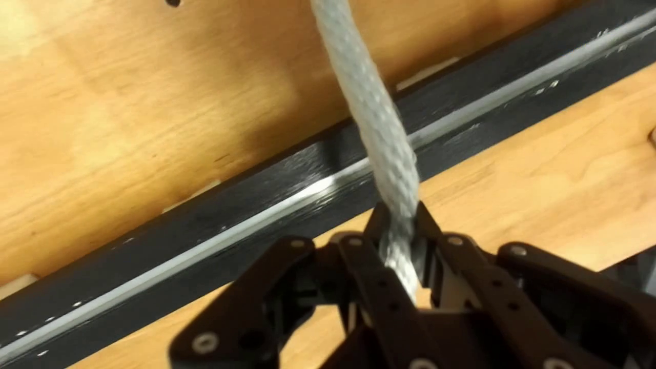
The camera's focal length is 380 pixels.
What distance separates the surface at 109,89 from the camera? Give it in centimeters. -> About 25.2 centimeters from the camera.
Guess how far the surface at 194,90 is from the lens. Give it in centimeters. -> 26.4 centimeters.
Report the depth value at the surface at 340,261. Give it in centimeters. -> It's roughly 11.7 centimeters from the lens.
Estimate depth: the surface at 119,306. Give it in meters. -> 0.262 meters.
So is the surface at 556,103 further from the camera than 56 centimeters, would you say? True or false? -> False
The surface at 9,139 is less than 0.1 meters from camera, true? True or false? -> False
